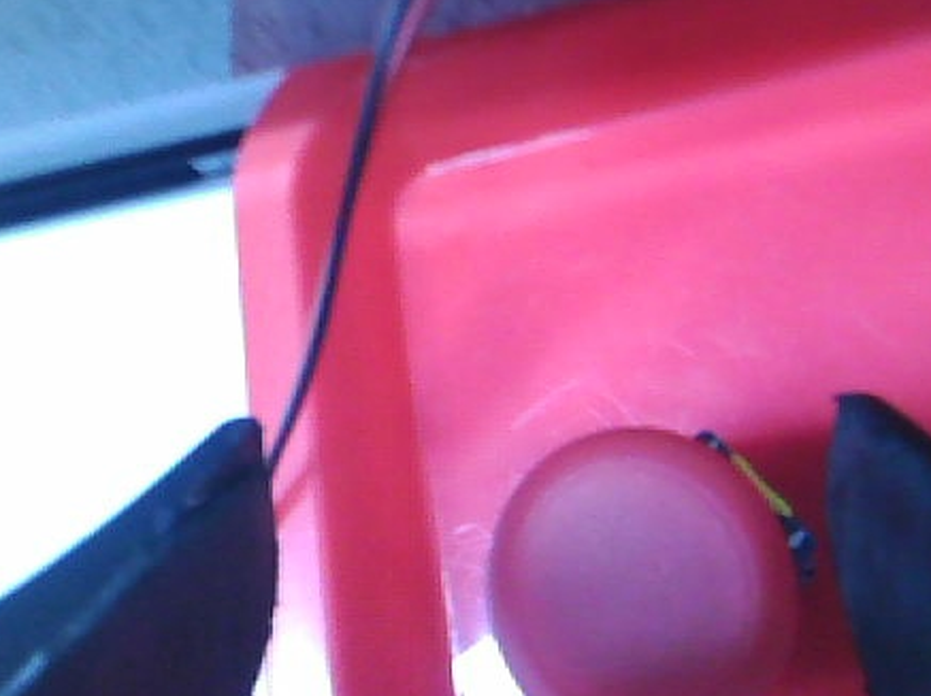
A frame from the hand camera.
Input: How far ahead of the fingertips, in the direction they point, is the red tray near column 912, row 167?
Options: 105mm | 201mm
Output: 105mm
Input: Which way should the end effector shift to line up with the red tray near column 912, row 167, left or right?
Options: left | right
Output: right
